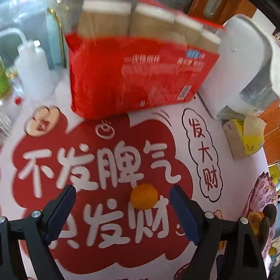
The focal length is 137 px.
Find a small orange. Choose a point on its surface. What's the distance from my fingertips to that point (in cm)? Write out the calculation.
Where the fingertips would meet: pixel (120, 186), depth ≈ 13.1 cm
Small orange: pixel (144, 196), depth ≈ 17.5 cm
Forward = object depth - fingertip depth = 17.5 - 13.1 = 4.4 cm
Right of the fingertips ≈ 3.2 cm
Down from the fingertips ≈ 2.7 cm
Distance = √(forward² + right² + down²) = √(4.4² + 3.2² + 2.7²) = 6.1 cm
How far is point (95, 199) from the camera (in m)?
0.197
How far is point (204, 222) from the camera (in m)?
0.065
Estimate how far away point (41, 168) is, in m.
0.199
